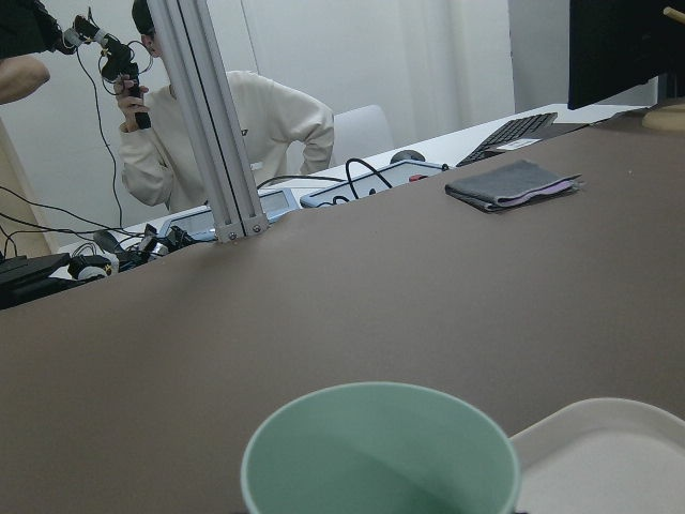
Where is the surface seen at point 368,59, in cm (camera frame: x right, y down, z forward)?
(13.8, -108.4, 269.1)

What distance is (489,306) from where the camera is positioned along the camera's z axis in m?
0.39

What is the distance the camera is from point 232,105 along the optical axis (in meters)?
0.60

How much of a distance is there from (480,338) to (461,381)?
49mm

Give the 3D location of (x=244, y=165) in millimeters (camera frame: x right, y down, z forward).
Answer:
(-123, -119, 624)

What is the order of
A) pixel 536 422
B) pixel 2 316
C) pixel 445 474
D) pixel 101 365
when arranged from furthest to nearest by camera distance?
pixel 2 316 → pixel 101 365 → pixel 536 422 → pixel 445 474

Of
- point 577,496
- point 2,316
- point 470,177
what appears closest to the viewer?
point 577,496

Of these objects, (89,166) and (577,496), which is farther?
(89,166)

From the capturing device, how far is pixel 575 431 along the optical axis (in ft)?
0.84

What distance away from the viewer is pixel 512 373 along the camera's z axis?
1.020 ft

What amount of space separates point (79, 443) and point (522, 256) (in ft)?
1.25

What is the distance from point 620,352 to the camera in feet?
1.01

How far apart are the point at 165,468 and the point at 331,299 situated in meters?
0.20

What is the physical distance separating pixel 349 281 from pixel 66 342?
27.9 cm

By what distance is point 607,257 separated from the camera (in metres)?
0.42

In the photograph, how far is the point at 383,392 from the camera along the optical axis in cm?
18.8

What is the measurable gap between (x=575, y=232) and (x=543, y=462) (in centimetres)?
29.4

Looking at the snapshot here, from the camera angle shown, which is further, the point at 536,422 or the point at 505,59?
the point at 505,59

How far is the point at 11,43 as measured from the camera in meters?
1.00

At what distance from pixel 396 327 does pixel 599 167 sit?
0.42m

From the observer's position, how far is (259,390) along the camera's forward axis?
34.7cm

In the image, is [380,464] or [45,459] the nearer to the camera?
[380,464]

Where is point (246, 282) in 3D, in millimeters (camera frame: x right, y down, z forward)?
(-101, 23, 524)
